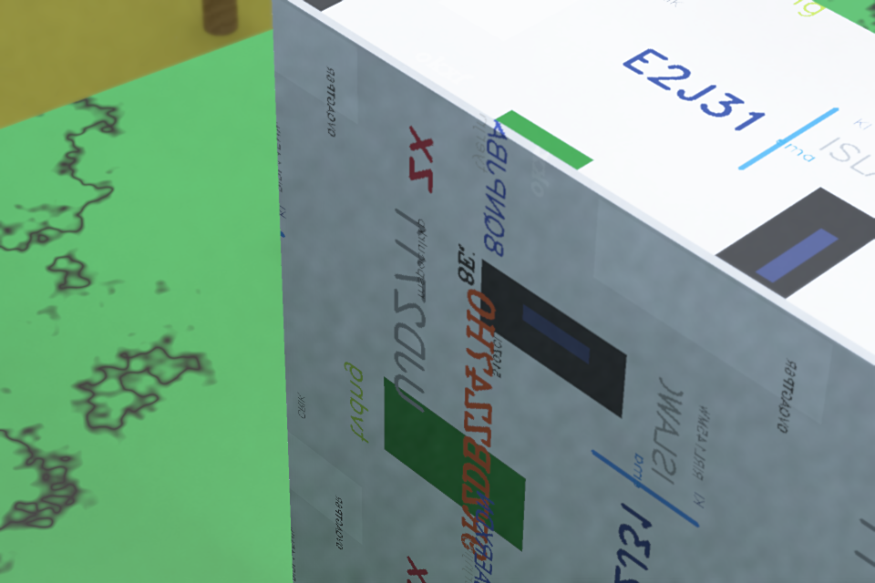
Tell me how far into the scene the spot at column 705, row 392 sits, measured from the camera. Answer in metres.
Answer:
About 0.34 m.
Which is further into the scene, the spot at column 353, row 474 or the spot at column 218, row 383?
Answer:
The spot at column 218, row 383.
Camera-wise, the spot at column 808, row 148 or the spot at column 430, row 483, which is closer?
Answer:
The spot at column 808, row 148.
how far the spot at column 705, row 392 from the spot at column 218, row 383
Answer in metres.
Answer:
About 0.31 m.
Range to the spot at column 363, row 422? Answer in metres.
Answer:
About 0.41 m.
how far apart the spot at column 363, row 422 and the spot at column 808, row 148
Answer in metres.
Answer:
About 0.10 m.
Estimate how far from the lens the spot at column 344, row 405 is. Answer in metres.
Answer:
About 0.41 m.
